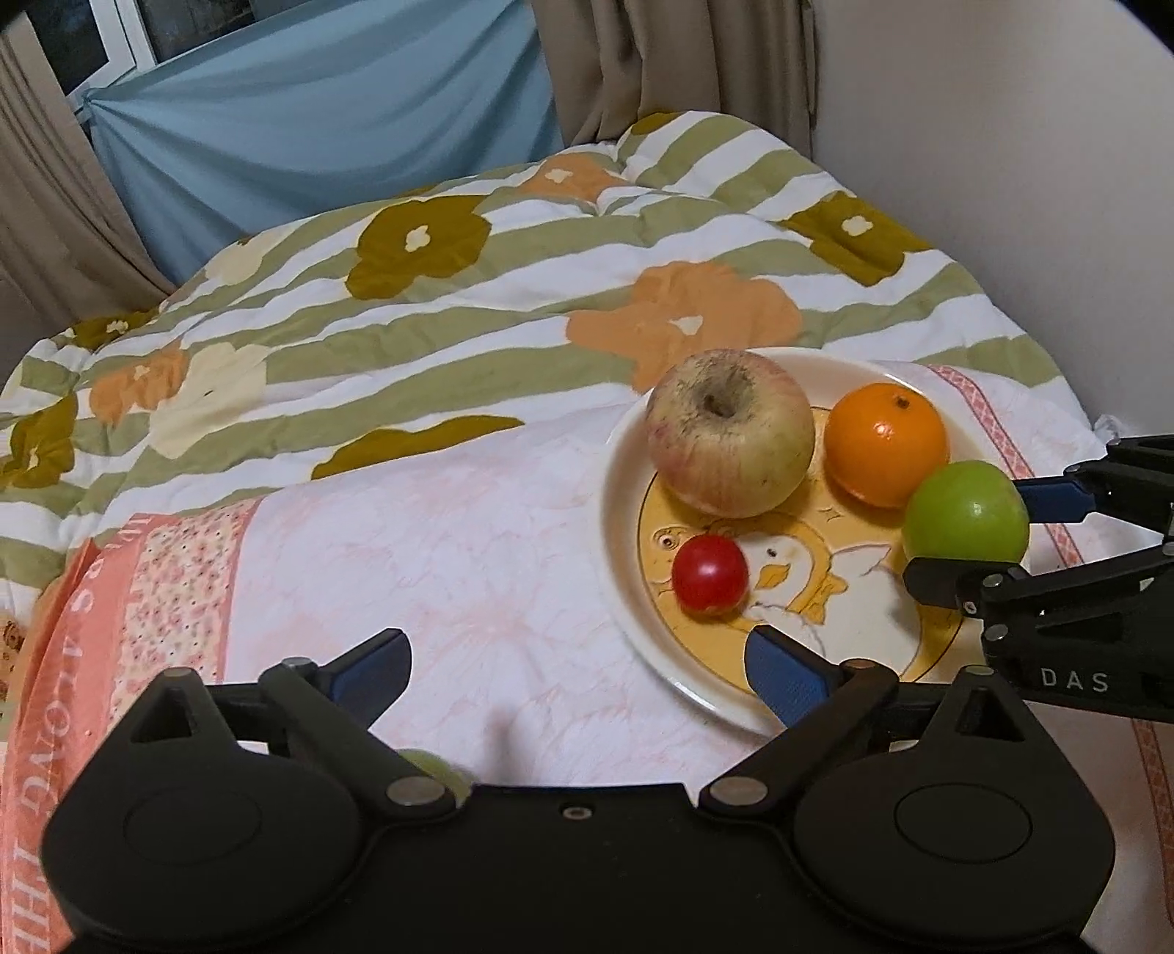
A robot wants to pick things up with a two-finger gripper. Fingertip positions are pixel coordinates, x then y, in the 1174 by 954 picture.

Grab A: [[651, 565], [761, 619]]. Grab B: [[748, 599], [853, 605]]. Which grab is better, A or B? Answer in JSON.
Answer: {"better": "A", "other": "finger_hits_object"}

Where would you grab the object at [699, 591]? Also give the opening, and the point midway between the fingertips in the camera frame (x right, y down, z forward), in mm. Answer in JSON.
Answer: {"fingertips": [[646, 576], [772, 593]], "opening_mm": 54, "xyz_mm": [54, 31, 222]}

